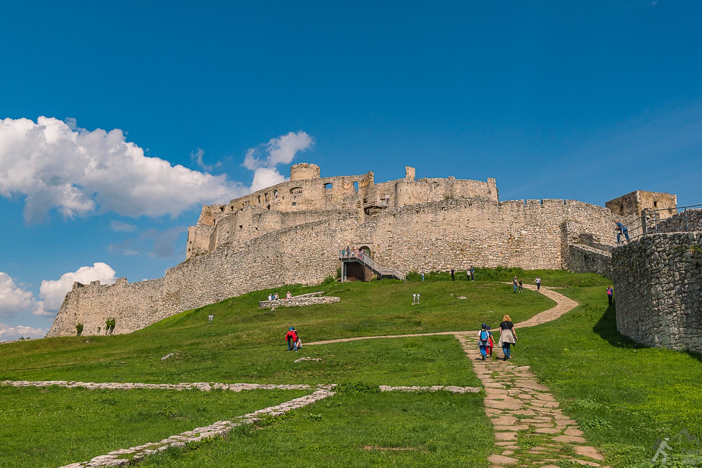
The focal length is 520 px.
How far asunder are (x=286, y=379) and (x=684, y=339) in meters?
11.4

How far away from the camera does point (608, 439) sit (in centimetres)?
823

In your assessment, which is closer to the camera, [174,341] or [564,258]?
[174,341]

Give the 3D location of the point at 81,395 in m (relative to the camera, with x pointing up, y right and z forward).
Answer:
(-4.54, -7.57, 14.71)

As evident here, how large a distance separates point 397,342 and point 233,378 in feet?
24.7

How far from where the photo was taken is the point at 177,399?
13367 millimetres

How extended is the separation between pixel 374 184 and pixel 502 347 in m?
49.1

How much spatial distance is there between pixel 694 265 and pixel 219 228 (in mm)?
67961

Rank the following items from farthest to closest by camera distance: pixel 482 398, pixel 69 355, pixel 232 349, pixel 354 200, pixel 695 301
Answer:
pixel 354 200 → pixel 69 355 → pixel 232 349 → pixel 695 301 → pixel 482 398

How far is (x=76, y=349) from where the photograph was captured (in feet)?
103

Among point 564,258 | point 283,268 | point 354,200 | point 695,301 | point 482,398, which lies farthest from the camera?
point 354,200

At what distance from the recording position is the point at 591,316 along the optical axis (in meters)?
24.1

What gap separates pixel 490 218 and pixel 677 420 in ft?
119

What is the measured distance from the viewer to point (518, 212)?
43938 mm

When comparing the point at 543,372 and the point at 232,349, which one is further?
the point at 232,349

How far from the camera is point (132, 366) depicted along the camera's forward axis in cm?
2073

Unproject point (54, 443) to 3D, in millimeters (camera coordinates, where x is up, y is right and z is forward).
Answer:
(-3737, -5280, 9336)

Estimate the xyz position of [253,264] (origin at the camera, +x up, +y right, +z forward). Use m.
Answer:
(-3.17, -10.11, 54.50)

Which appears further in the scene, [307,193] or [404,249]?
[307,193]

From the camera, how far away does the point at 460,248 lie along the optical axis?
145 feet

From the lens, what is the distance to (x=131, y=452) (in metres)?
8.20

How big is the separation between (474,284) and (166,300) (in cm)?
4159

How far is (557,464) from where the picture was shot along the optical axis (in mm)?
7051
